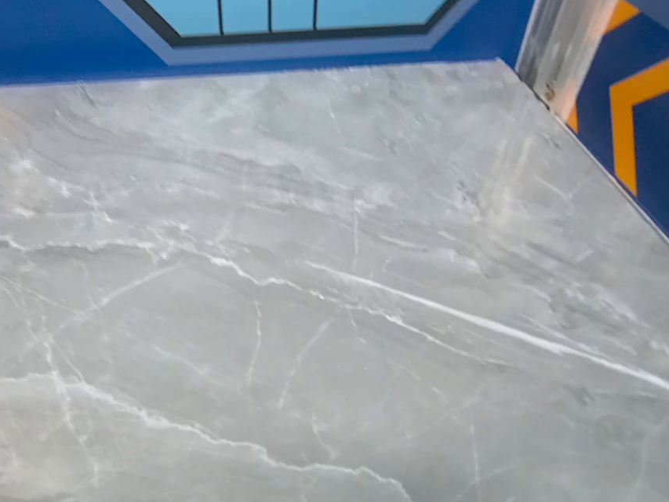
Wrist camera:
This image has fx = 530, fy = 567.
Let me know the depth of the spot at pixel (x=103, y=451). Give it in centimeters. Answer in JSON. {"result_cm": 18.4}
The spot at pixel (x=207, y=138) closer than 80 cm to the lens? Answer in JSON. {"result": true}
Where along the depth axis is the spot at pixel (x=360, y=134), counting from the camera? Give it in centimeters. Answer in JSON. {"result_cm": 35.8}
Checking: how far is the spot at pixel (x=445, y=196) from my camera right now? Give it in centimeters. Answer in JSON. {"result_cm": 31.8}
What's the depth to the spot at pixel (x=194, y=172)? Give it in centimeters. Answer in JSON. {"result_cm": 31.6}
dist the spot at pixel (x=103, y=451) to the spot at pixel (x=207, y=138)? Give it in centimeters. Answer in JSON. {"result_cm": 20.9}
